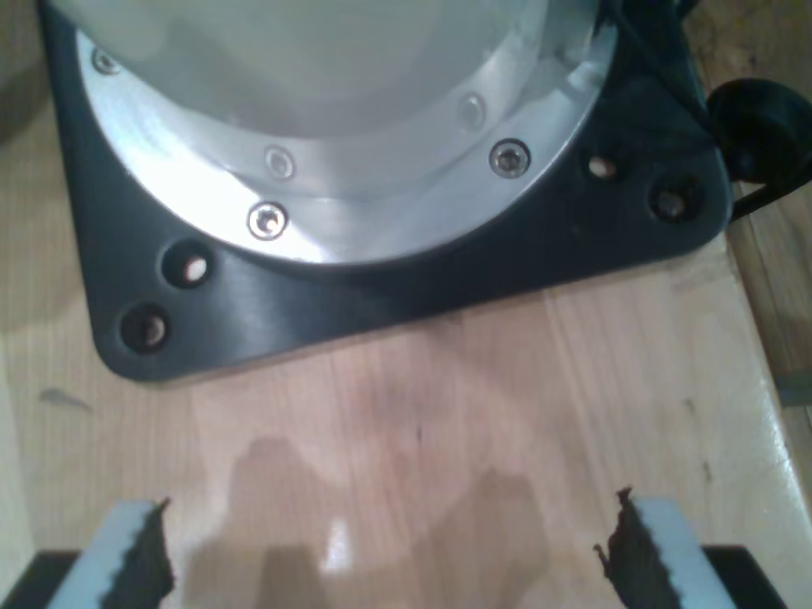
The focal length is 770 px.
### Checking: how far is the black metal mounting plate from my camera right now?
Somewhere near 17.2 cm.

